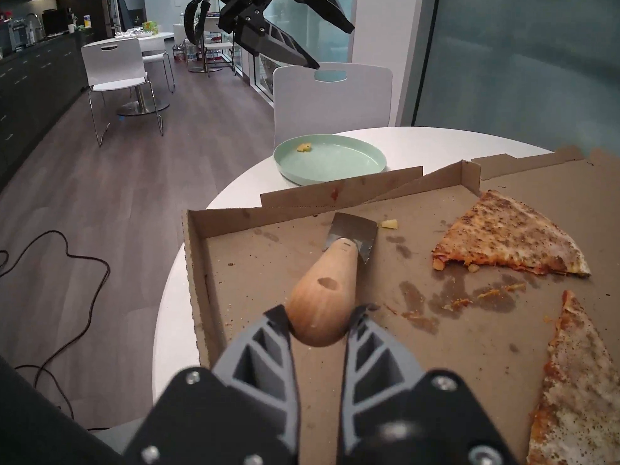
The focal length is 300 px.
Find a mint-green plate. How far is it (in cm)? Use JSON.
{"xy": [338, 156], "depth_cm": 53.6}
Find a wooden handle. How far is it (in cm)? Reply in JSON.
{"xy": [319, 307], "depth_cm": 10.3}
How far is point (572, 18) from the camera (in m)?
0.614
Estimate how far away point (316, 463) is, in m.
0.177
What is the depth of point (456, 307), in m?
0.281
